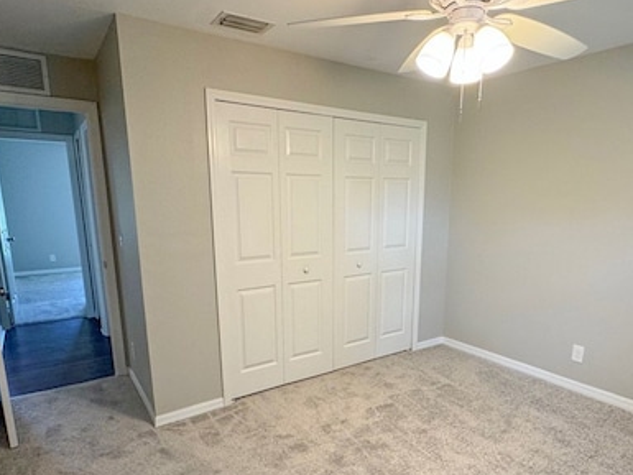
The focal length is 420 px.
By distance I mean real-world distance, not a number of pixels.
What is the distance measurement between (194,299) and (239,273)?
33 cm

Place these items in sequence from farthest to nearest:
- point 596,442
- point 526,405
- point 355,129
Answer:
1. point 355,129
2. point 526,405
3. point 596,442

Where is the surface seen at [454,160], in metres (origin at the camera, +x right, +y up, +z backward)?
(1.26, 0.66, -3.78)

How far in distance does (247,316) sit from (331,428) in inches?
37.1

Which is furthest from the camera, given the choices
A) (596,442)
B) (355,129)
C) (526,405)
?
(355,129)

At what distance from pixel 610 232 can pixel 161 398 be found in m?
3.12

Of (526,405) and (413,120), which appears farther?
(413,120)

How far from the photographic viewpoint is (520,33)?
5.76 feet

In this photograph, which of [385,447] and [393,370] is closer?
[385,447]

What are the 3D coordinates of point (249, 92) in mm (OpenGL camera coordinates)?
(-406, 879, -2783)

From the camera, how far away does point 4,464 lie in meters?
2.22

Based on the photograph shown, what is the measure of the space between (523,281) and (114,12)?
3.20 meters

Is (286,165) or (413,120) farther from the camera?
(413,120)

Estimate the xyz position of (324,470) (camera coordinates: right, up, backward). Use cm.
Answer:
(5, -123, -205)

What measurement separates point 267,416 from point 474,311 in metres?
2.07

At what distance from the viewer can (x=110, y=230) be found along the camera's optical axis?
127 inches

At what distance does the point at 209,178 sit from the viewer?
2675mm

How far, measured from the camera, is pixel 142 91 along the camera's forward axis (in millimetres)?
2455

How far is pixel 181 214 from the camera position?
2595 mm

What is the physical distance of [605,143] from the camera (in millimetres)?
2734

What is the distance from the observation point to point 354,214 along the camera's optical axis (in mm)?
3306

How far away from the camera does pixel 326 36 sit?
2.64 metres

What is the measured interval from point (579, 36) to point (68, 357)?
4.57 meters
